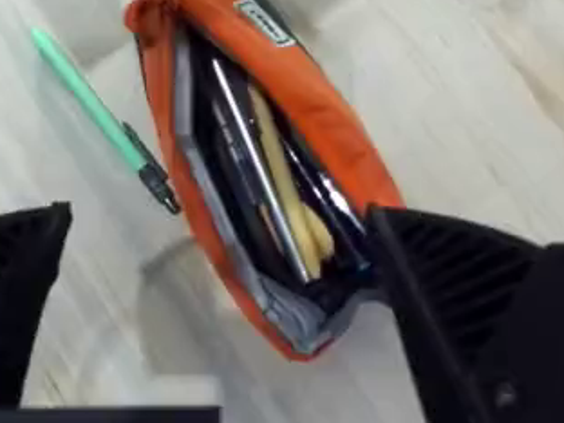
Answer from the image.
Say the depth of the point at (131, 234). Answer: 401 mm
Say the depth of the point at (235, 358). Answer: 402 mm
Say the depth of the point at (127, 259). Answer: 401 mm
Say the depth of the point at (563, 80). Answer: 402 mm
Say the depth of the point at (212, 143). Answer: 370 mm
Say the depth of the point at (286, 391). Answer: 403 mm
